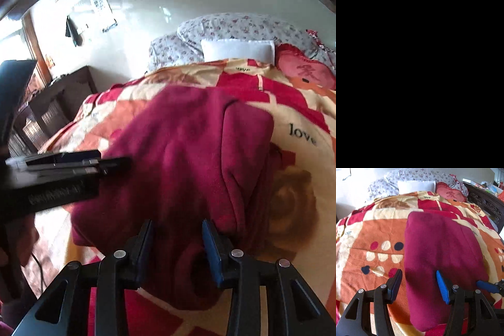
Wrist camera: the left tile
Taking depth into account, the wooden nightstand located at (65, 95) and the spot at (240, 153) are 2479 mm apart.
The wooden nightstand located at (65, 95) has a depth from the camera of 1764 mm.
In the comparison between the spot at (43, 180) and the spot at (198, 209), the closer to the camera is the spot at (43, 180).
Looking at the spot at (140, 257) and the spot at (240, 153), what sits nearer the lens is the spot at (140, 257).
